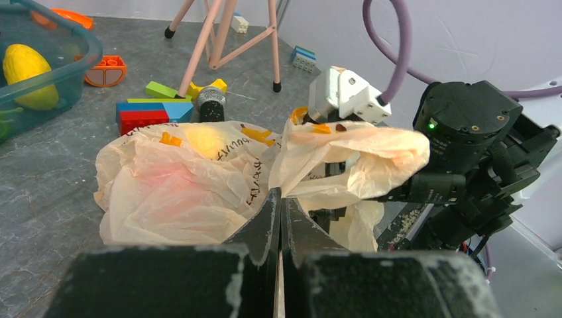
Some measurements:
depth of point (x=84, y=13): 58.4 cm.
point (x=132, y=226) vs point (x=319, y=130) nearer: Point (x=319, y=130).
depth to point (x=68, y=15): 52.6 cm.
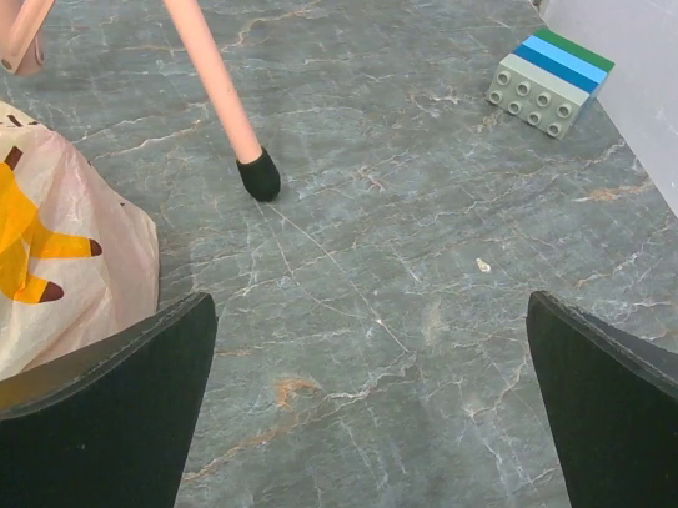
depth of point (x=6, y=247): 18.2 cm.
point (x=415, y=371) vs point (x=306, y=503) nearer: Point (x=306, y=503).
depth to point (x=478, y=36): 44.4 cm.
